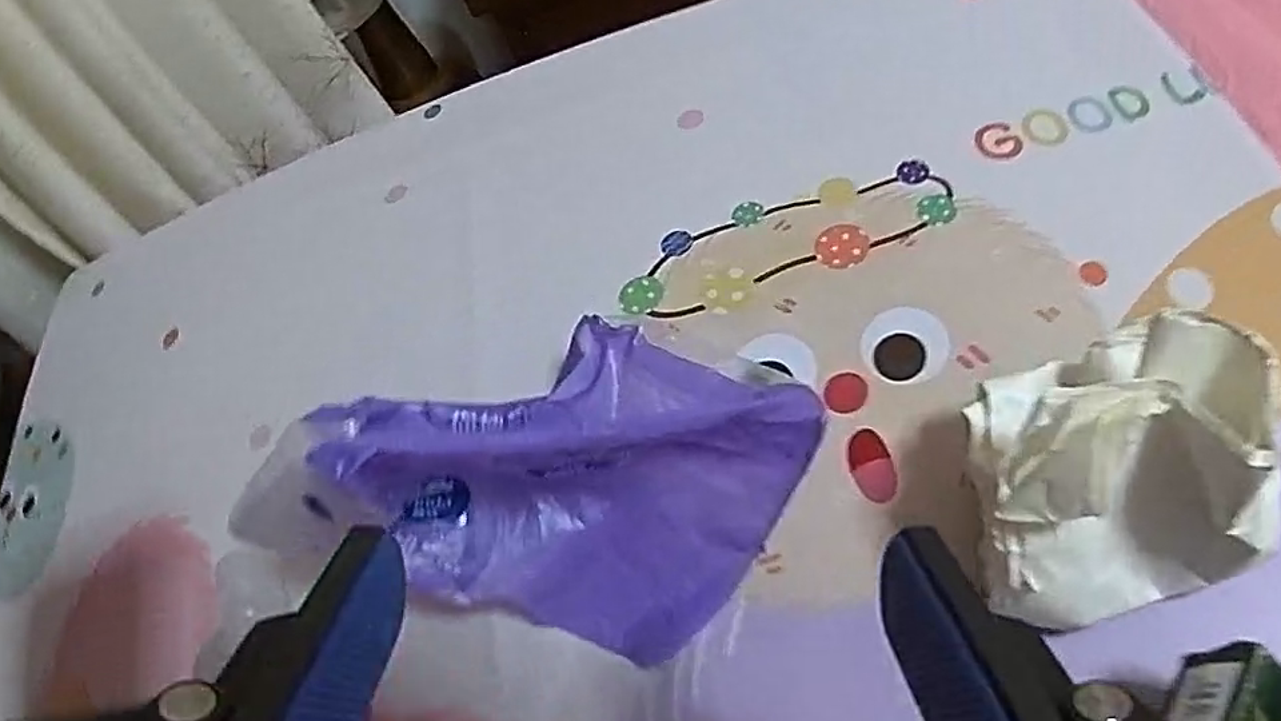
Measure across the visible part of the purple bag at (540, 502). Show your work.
Physical size ≈ 9.4 cm
Endpoints: (508, 612), (596, 318)
Apparent size = √((596 - 508)² + (612 - 318)²) = 307 px
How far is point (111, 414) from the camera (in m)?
0.36
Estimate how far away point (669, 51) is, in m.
0.38
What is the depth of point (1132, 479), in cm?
16.0
